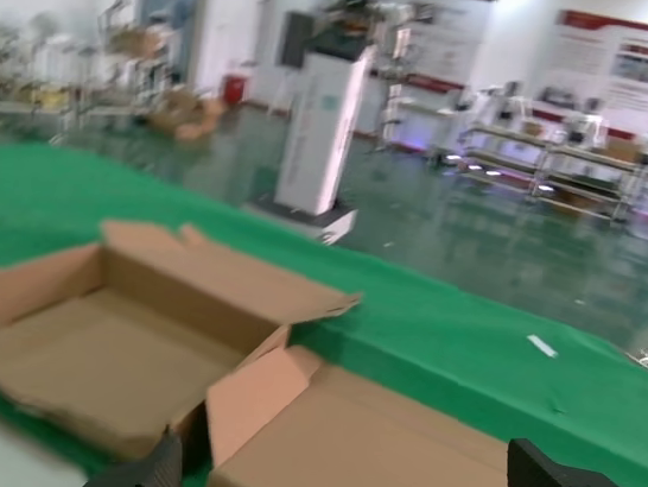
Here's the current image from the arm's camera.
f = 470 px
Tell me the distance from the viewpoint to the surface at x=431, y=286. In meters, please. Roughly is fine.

Around 0.74m

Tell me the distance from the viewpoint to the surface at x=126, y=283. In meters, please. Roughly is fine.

Around 0.51m

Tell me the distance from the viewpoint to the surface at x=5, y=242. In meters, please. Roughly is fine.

Around 0.56m

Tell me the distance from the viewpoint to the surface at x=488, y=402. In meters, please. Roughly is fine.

Around 0.48m

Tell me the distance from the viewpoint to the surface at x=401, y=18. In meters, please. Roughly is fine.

Around 2.63m

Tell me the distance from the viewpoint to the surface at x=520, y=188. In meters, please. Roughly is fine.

Around 5.21m

